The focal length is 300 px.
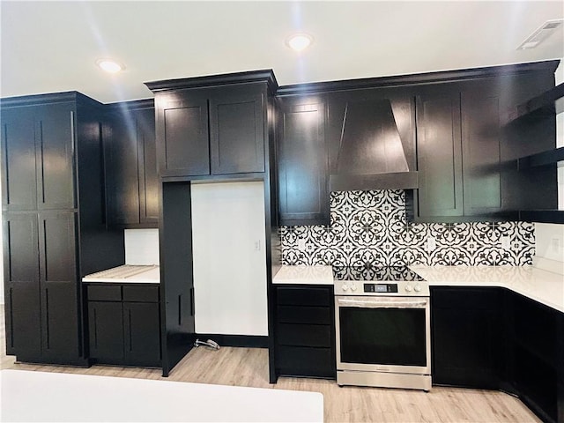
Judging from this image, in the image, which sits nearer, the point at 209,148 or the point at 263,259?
the point at 209,148

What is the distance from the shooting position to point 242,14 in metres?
1.79

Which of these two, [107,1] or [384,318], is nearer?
[107,1]

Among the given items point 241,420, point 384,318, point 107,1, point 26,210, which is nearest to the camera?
point 241,420

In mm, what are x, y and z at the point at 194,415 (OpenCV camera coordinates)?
(-233, 543, 804)

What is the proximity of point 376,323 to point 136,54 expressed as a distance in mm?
2813

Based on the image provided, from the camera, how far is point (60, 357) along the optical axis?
9.70 feet

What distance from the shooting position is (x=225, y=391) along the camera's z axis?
2.97ft

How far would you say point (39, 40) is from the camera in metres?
2.00

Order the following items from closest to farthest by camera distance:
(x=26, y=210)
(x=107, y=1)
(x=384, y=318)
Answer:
(x=107, y=1) < (x=384, y=318) < (x=26, y=210)

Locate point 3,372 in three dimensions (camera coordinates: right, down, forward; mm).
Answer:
(-991, 573, 1076)

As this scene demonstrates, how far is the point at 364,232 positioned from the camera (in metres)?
3.12

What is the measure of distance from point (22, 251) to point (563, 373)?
447cm

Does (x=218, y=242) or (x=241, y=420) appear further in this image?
(x=218, y=242)

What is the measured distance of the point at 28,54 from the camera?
2.17 meters

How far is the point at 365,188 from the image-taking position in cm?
265

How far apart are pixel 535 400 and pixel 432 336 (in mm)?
737

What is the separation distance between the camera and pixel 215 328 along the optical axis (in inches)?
136

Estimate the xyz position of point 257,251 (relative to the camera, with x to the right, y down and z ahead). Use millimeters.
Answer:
(-268, 444, 3342)

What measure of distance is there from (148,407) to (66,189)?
280cm

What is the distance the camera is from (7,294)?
3008 millimetres

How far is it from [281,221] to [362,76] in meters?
1.53

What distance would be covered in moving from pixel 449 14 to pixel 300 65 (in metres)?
1.07
